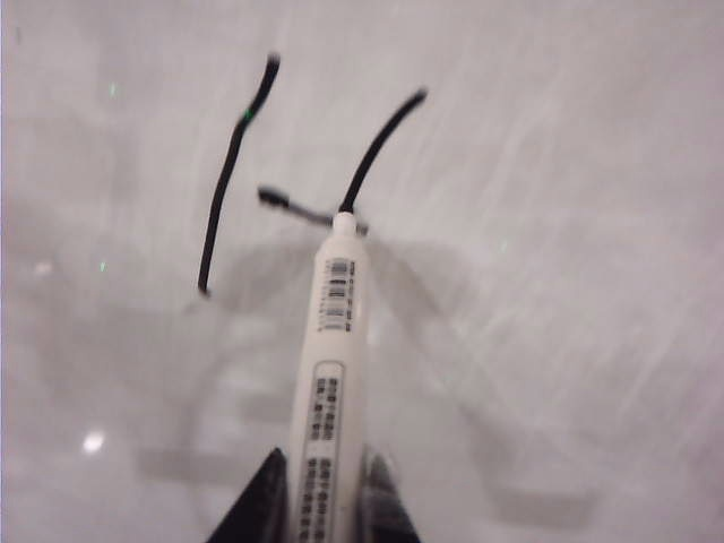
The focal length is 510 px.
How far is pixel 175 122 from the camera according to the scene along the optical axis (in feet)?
0.51

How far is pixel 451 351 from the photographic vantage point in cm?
17.4

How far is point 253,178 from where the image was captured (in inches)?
6.29

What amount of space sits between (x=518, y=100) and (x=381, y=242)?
57mm

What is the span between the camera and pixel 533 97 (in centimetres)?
13.8

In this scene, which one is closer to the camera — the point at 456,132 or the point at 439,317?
the point at 456,132

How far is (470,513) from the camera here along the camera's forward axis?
20.4 centimetres

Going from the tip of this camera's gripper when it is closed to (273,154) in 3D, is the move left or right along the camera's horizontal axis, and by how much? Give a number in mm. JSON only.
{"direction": "left", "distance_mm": 20}

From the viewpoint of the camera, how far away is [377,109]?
145 mm

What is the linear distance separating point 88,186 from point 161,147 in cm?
3.1

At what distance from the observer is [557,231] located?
15.1 centimetres

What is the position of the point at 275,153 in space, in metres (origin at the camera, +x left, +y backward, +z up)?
(0.028, -0.155, 0.035)

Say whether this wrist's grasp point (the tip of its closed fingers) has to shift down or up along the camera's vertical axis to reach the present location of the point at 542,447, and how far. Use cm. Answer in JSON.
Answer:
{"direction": "down", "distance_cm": 2.6}

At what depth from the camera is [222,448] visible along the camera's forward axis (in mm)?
211

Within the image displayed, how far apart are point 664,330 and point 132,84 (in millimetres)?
177

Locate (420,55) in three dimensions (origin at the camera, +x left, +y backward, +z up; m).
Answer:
(-0.014, -0.138, 0.057)

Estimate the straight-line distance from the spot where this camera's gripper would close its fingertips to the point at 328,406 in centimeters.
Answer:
1.2

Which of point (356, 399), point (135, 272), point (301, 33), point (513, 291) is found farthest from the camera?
point (135, 272)

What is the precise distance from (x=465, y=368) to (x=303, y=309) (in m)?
0.06

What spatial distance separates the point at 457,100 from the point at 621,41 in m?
0.04

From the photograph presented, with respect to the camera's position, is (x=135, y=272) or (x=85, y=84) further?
(x=135, y=272)

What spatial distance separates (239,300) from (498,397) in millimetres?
96

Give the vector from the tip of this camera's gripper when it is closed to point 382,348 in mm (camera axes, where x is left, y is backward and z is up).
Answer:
(-14, -82, 10)

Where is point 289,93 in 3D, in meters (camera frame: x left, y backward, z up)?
(0.023, -0.147, 0.050)

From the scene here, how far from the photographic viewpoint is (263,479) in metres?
0.09

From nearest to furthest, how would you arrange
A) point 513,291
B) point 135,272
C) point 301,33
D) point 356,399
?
1. point 356,399
2. point 301,33
3. point 513,291
4. point 135,272
